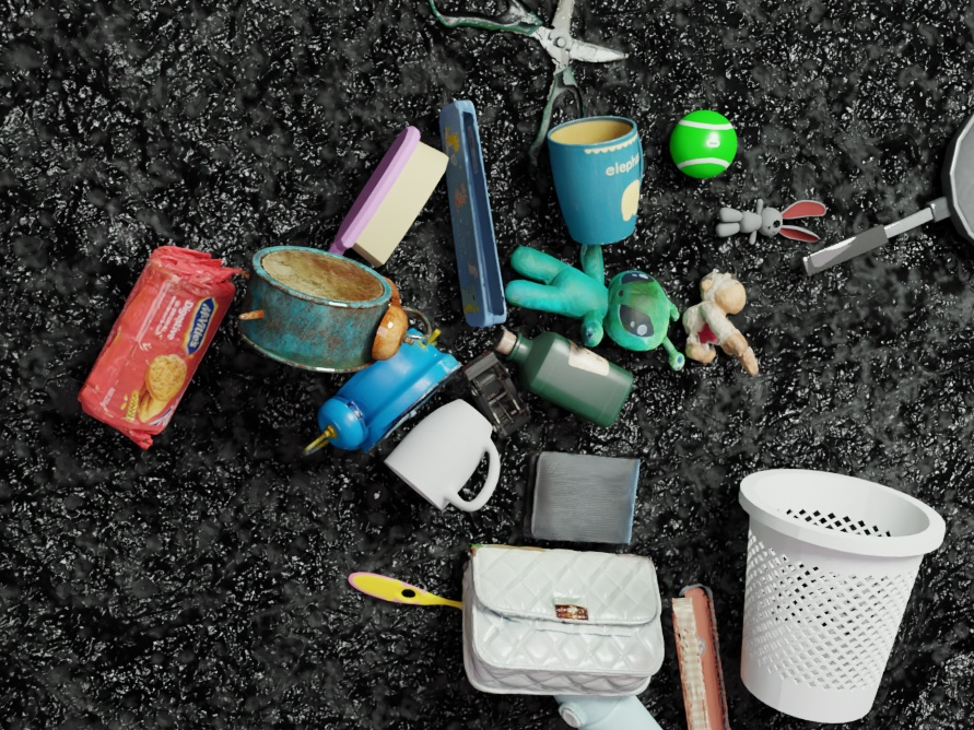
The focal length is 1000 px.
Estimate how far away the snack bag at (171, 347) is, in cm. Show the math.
Edges: (206, 252), (115, 429)
Actual size ≈ 17.2 cm
Size in the image = √((206 - 115)² + (429 - 252)²) = 199 px
Depth = focal length · actual size / size in the image = 1000 · 17.2 / 199 = 86.4 cm
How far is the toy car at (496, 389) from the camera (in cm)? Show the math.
Edges: (475, 358), (517, 430)
Actual size ≈ 8.0 cm
Size in the image = √((517 - 475)² + (430 - 358)²) = 83 px
Depth = focal length · actual size / size in the image = 1000 · 8.0 / 83 = 96.4 cm
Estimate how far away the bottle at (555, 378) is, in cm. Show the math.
Edges: (499, 340), (624, 403)
Actual size ≈ 13.6 cm
Size in the image = √((624 - 499)² + (403 - 340)²) = 140 px
Depth = focal length · actual size / size in the image = 1000 · 13.6 / 140 = 97.1 cm
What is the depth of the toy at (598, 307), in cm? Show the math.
Edges: (510, 260), (685, 358)
Actual size ≈ 19.4 cm
Size in the image = √((685 - 510)² + (358 - 260)²) = 201 px
Depth = focal length · actual size / size in the image = 1000 · 19.4 / 201 = 96.5 cm
